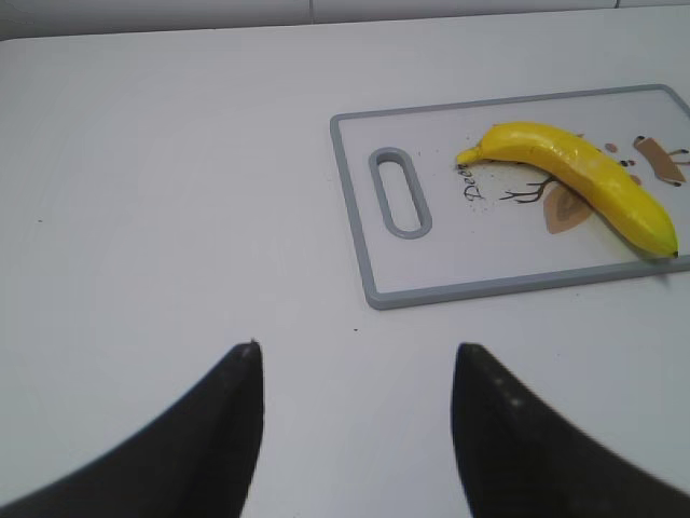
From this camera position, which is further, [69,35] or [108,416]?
[69,35]

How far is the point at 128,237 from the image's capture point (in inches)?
17.10

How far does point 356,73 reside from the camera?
587 mm

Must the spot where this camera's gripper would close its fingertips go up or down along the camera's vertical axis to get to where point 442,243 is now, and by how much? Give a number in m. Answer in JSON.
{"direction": "up", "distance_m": 0.033}

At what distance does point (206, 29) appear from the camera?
0.648 m

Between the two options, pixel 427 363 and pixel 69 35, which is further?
pixel 69 35

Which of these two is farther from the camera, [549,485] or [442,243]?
[442,243]

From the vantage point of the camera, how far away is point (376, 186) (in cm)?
46.8

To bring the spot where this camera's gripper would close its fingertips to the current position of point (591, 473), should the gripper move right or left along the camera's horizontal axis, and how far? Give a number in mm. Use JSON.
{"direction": "right", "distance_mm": 30}

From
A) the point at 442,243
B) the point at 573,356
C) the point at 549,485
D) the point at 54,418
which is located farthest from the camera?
the point at 442,243

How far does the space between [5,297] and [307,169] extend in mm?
259

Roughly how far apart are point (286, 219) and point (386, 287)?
0.109 m

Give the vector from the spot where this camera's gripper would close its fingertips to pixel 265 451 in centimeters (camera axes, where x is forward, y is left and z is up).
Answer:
(20.8, 5.3, -9.6)

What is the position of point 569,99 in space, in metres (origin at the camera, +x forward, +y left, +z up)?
(0.551, -0.229, 0.149)

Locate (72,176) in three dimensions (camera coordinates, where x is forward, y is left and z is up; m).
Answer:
(0.479, 0.247, 0.060)

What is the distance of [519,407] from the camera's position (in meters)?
0.089

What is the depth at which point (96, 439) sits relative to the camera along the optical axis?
0.332 metres

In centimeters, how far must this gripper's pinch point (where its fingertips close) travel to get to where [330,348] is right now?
25.7

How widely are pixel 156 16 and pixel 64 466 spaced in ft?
1.735

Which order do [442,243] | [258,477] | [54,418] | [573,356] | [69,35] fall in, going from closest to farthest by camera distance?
1. [258,477]
2. [54,418]
3. [573,356]
4. [442,243]
5. [69,35]

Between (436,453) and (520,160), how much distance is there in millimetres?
272

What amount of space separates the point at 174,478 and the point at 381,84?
21.56 inches

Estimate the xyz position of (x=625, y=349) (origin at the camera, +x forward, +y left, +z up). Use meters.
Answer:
(0.378, -0.197, -0.075)

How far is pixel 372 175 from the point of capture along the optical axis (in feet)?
1.565

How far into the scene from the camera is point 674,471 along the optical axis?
0.325 meters

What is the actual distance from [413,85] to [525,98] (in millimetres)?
117

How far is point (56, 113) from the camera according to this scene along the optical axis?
1.757ft
